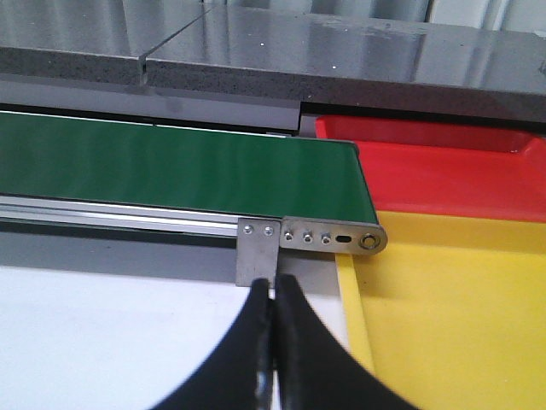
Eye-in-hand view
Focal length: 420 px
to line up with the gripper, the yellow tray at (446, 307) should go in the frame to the left.
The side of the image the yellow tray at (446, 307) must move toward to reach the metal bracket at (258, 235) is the left.
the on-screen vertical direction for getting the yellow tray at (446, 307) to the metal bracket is up
